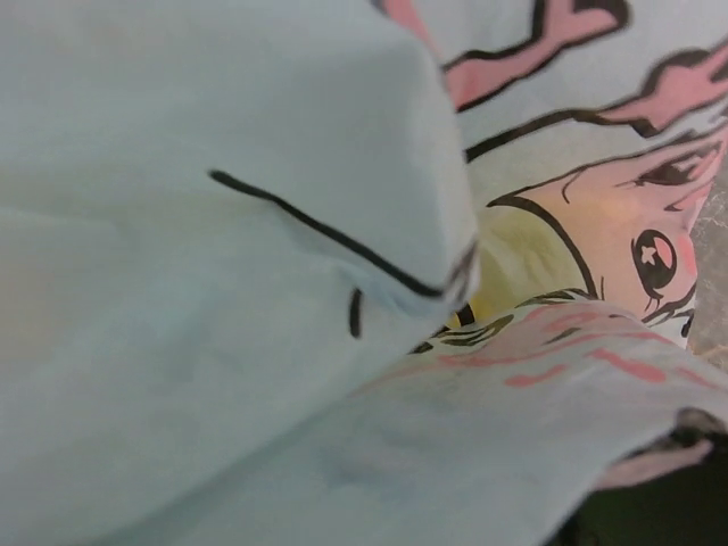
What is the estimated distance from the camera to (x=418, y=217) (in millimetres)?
127

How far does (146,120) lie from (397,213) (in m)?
0.07

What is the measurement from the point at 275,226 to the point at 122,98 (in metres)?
0.05

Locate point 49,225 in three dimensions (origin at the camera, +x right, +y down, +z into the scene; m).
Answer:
(-0.079, -0.012, 0.112)

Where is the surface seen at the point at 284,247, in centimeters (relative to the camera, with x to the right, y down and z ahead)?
(-2.2, -0.8, 12.7)

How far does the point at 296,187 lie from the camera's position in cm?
12.5

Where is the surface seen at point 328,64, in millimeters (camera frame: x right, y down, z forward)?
(-9, -55, 116)

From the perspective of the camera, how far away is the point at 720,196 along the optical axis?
0.23 meters

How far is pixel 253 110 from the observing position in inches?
4.62

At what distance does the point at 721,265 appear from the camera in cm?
25.7

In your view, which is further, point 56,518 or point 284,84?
point 284,84

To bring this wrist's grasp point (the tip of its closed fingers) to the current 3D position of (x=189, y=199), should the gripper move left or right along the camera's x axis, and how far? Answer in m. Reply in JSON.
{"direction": "left", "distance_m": 0.045}

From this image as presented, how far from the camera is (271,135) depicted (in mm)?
120

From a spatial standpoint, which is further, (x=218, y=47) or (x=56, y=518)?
(x=218, y=47)

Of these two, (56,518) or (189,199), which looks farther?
(189,199)

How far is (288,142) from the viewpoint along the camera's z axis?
121 millimetres

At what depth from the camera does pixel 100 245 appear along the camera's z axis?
0.380 feet

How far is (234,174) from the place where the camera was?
12.2 cm

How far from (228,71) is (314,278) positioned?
0.06 m

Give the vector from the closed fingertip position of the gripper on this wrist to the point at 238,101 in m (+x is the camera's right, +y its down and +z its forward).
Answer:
(-0.031, -0.066, -0.033)

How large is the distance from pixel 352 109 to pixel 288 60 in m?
0.02

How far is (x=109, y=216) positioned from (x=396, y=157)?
0.257ft

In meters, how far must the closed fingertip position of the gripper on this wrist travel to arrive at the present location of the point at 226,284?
0.05

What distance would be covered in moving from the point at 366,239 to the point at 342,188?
1.6cm
